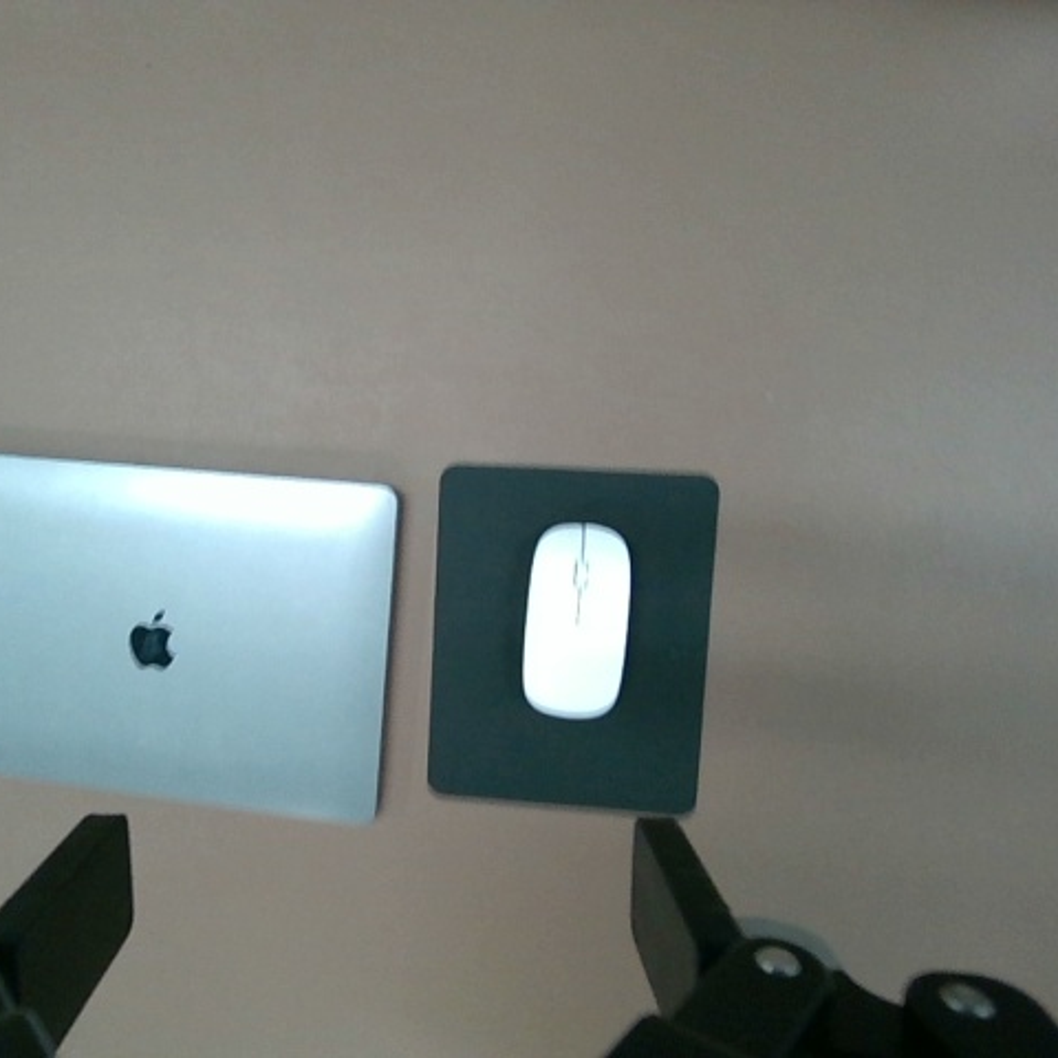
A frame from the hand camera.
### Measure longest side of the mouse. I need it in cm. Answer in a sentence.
A ruler laid along the mouse would read about 11.6 centimeters.

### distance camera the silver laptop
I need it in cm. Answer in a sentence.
The silver laptop appears at a camera distance of 54.3 centimeters.

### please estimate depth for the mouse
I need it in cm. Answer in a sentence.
The camera is separated from the mouse by 50.0 centimeters.

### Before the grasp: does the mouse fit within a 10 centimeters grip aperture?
yes

